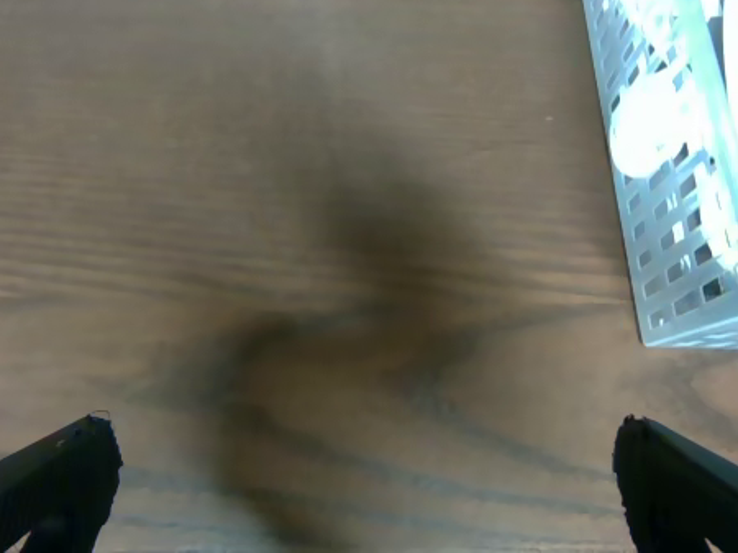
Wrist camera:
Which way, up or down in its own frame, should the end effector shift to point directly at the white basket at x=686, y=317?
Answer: down
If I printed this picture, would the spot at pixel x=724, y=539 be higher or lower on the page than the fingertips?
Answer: lower
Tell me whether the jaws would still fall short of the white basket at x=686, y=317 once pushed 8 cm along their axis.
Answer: yes
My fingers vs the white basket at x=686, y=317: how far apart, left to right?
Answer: right 12.4 cm
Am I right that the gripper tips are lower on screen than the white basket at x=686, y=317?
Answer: yes
